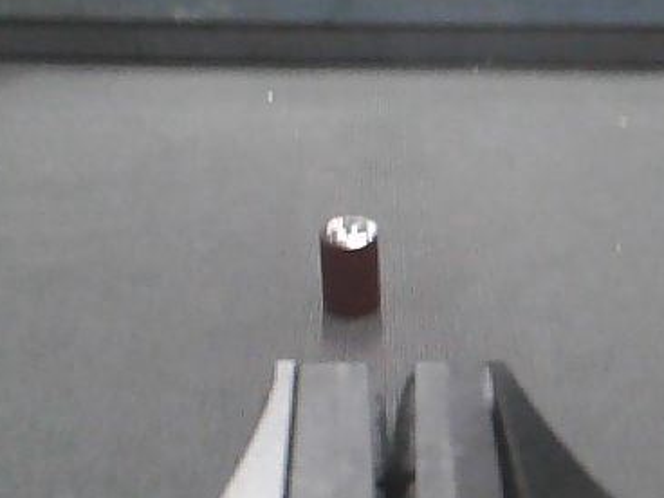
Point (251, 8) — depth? ~33.7 inches
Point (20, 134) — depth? ~27.7 inches
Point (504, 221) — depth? ~21.3 inches
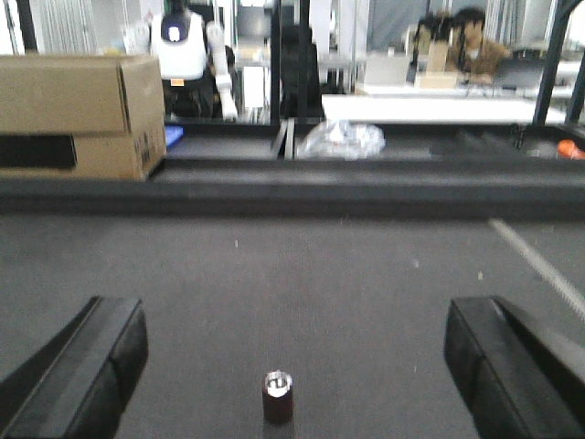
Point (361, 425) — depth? ~17.7 inches
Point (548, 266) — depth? ~28.5 inches
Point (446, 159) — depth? ~43.3 inches
